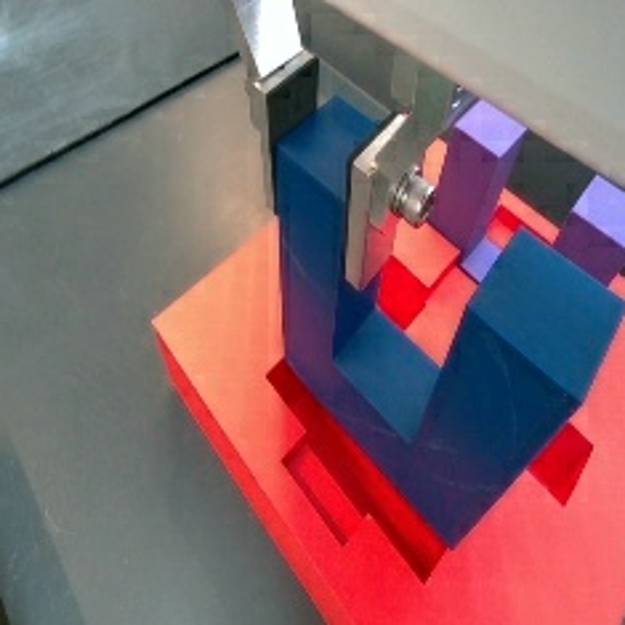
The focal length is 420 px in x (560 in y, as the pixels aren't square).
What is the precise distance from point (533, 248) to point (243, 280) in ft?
0.545

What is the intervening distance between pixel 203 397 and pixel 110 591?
0.094m

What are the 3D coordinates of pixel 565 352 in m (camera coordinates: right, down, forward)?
(0.061, 0.007, 0.100)

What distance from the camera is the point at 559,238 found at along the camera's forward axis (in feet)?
0.712

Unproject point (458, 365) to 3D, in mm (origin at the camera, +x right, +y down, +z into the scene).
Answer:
(41, 11, 117)

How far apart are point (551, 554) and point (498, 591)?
29mm

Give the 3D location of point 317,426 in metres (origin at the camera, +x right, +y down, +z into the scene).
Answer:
(0.003, 0.053, 0.254)

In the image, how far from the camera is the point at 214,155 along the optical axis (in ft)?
1.243

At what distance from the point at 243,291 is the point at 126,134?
230 millimetres

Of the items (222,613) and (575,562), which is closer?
(575,562)

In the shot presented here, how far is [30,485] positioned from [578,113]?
28.7 centimetres

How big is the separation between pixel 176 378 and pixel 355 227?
0.545ft

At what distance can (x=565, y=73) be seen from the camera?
0.063 m

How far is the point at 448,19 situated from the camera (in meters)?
0.072

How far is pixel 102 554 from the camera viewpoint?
0.733 ft

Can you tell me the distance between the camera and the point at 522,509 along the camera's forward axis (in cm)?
19.2

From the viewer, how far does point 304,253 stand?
0.495 feet

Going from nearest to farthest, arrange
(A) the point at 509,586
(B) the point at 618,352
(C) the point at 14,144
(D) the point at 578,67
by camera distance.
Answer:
1. (D) the point at 578,67
2. (A) the point at 509,586
3. (B) the point at 618,352
4. (C) the point at 14,144

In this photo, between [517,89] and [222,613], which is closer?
[517,89]

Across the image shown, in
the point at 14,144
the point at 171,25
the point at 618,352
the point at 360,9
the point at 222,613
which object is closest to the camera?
the point at 360,9

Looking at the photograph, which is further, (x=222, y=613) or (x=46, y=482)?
(x=46, y=482)

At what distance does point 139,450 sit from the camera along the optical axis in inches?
9.86

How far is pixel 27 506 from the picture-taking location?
0.232 m
